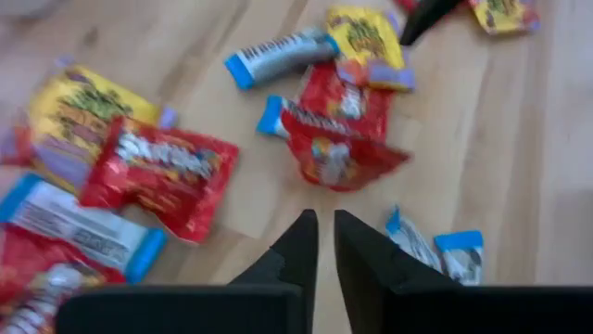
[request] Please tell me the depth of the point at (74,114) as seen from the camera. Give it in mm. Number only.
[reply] 183
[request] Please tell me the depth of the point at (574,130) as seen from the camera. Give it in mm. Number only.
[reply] 285
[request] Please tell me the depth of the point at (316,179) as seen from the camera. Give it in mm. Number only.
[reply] 186
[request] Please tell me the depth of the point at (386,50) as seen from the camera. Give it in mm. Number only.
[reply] 259
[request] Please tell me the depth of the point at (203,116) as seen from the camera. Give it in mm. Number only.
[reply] 217
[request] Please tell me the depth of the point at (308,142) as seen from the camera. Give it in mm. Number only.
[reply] 163
